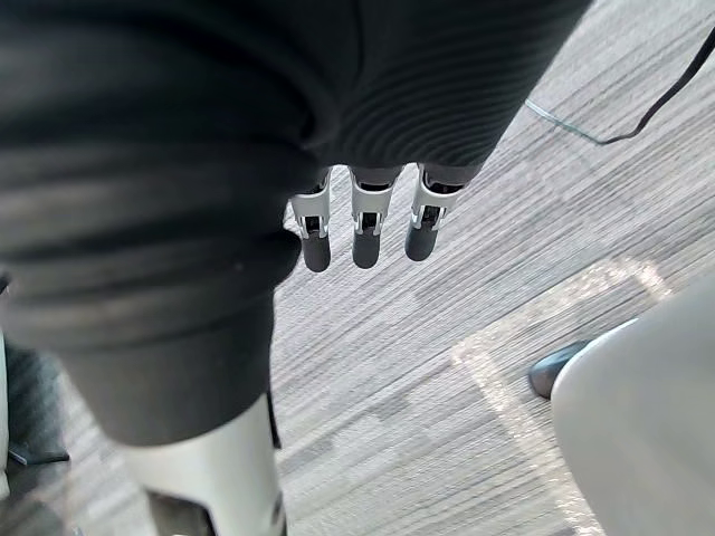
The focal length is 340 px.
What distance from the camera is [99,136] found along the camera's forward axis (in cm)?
4.0

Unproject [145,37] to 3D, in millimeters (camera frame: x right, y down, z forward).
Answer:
(-23, -27, 37)

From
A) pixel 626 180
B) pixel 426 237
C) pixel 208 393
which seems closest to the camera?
pixel 208 393

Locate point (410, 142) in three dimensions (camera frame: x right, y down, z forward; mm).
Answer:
(15, -33, 80)

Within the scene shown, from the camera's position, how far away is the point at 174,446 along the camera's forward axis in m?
0.063

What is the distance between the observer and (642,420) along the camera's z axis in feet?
0.649

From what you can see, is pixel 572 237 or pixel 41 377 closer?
pixel 572 237

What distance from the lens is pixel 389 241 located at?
0.618 meters

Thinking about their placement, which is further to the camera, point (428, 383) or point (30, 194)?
point (428, 383)

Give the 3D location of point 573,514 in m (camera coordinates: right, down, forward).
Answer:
(0.315, 0.328, 0.462)

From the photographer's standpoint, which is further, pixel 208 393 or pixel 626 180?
pixel 626 180

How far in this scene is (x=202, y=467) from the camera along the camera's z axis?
6.7cm

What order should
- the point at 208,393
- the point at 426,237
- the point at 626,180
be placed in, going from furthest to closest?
1. the point at 626,180
2. the point at 426,237
3. the point at 208,393

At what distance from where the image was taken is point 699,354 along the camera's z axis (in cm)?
17.9

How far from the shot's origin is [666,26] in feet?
1.569

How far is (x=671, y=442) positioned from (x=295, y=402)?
586 millimetres

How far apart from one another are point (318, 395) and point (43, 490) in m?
1.000

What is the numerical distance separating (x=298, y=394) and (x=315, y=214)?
594mm

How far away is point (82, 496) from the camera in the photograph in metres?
0.908

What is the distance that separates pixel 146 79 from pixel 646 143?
2.135ft

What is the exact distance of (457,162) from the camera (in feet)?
0.312

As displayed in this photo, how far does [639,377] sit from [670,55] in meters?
0.555

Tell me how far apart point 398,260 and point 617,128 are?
1.236 ft
